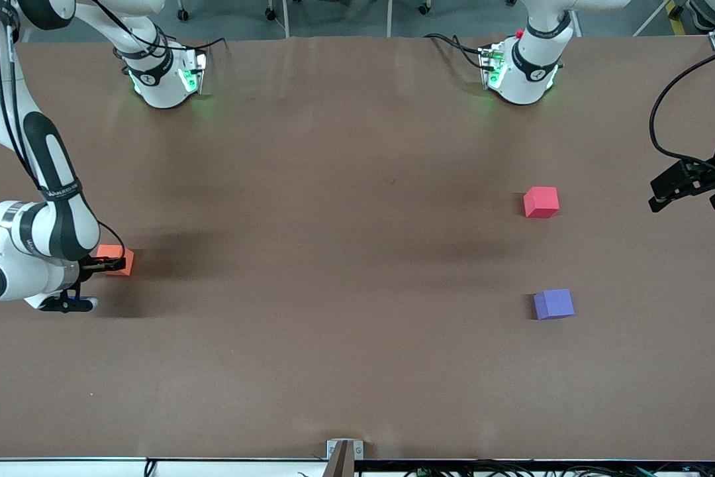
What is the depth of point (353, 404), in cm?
99.5
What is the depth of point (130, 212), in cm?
118.0
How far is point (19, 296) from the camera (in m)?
0.76
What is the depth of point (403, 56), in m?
1.33
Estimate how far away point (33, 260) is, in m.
0.78
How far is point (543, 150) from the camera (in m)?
1.22
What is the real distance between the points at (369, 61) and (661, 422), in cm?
118.7
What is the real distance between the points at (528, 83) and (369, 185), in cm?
52.8
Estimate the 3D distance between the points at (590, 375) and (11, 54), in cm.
128.0
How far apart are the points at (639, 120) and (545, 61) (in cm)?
37.2
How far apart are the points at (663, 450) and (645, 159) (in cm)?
73.9
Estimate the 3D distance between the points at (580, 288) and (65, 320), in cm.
127.5
